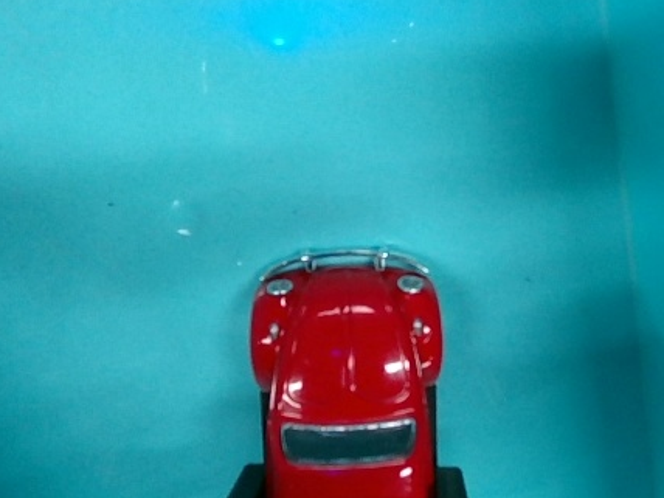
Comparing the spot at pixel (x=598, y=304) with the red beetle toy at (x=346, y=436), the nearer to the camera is the red beetle toy at (x=346, y=436).
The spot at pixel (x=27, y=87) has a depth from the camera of 13.8 centimeters.
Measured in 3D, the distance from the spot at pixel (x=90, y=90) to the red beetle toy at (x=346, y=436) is 9.3 centimeters.
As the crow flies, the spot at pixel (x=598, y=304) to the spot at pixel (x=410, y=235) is 5.8 centimeters.
